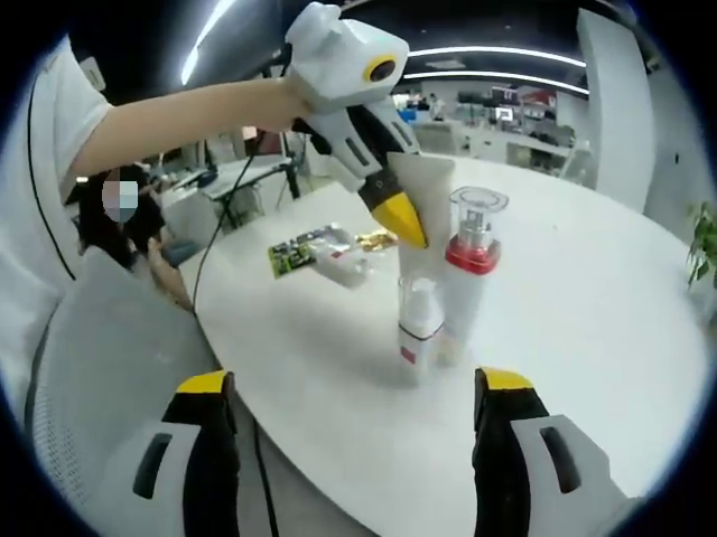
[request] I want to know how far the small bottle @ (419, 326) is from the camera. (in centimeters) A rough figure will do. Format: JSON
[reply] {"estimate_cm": 16}
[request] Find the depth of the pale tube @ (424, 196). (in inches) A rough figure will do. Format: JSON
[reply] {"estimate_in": 7}
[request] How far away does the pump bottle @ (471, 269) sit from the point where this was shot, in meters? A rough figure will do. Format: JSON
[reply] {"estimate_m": 0.15}
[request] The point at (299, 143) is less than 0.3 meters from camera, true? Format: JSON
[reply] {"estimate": false}
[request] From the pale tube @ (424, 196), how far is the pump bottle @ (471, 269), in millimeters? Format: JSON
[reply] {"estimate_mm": 65}
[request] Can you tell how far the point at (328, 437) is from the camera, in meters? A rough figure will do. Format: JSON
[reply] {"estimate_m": 0.18}
